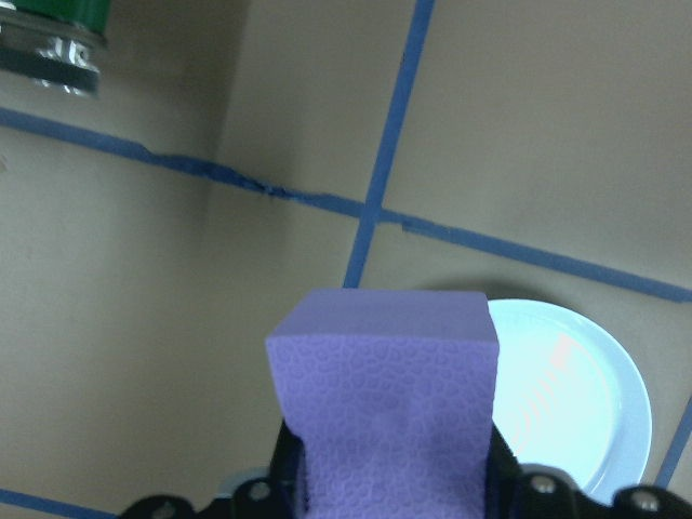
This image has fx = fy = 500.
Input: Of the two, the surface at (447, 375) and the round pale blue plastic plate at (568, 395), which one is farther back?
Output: round pale blue plastic plate at (568, 395)
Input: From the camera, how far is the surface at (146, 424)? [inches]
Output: 12.7
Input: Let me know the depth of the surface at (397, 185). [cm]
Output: 29.8
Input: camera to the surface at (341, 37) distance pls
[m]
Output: 0.283
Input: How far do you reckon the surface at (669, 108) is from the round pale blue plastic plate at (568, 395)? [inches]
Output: 7.3
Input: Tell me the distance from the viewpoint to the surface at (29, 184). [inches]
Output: 11.5
